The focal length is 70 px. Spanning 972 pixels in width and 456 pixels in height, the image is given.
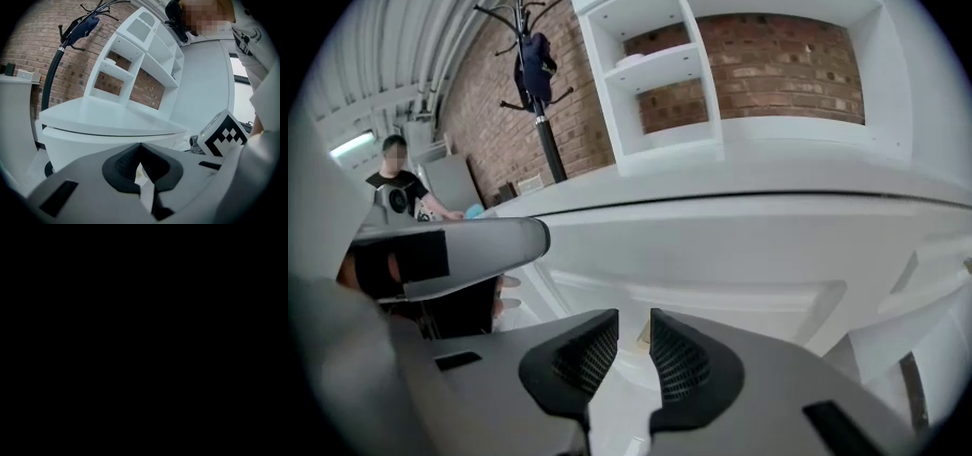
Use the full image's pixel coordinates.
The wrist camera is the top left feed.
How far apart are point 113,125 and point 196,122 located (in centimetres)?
123.4

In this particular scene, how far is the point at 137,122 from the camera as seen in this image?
8.17 inches

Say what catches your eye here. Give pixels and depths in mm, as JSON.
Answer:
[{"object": "desk", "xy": [109, 119], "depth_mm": 150}]

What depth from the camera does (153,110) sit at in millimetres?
1043

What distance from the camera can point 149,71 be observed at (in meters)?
0.782

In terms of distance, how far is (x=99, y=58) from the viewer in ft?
1.016

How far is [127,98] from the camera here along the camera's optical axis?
1.618 feet

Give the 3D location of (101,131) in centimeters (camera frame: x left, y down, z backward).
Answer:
(6.4, 3.4, -9.9)

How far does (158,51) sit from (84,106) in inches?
41.20

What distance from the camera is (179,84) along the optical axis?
0.896 m

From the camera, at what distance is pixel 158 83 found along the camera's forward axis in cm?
106.0

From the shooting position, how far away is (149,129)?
16.8 centimetres

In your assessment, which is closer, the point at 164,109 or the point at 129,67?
the point at 129,67

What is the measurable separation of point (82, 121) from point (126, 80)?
1.978 feet

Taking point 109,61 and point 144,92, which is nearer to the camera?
point 109,61

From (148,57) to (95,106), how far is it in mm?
625

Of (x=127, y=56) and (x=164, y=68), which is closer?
(x=127, y=56)

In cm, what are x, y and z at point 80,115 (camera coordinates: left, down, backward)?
(11.6, 0.8, -10.4)
